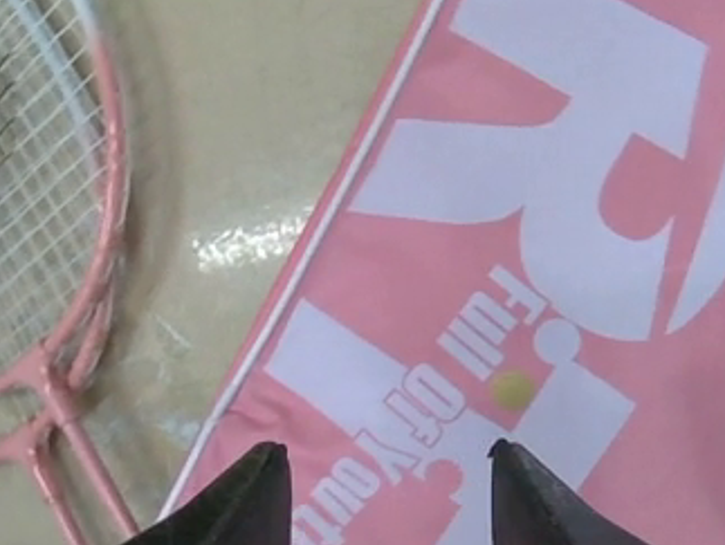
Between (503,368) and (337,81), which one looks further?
(337,81)

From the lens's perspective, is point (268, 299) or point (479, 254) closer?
point (479, 254)

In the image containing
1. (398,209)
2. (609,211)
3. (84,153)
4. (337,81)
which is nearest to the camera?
(609,211)

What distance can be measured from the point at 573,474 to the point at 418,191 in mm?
92

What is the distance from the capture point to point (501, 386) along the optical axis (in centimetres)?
25.0

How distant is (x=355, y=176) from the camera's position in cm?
26.5

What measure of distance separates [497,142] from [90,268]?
0.150 meters

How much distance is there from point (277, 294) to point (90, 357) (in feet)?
0.307

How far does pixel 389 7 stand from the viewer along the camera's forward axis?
281mm

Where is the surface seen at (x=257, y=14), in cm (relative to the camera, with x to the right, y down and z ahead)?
(-3.5, -8.5, 30.2)

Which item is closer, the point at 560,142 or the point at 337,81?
the point at 560,142

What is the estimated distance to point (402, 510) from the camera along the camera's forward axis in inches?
10.24

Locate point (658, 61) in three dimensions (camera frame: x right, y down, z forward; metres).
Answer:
(0.076, -0.054, 0.230)

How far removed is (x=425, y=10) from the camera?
25.6 centimetres

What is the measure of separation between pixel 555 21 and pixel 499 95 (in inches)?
0.94

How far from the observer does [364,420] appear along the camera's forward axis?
10.34 inches

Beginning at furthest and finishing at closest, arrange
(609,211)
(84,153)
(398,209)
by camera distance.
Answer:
(84,153), (398,209), (609,211)

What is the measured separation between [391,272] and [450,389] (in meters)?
0.038

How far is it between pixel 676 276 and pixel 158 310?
0.186m

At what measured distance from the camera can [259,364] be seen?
0.911ft

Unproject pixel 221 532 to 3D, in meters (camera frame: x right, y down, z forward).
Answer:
(-0.016, 0.030, 0.099)

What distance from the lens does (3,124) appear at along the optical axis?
33.9 centimetres

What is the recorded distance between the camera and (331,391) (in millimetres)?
267
